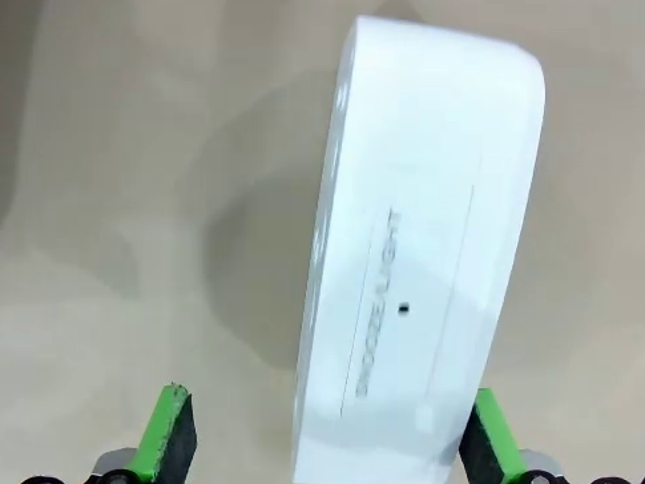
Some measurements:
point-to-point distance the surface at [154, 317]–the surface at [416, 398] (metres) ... 0.115
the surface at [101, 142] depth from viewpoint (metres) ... 0.166
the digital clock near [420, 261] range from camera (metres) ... 0.110
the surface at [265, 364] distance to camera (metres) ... 0.195
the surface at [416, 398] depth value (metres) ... 0.119
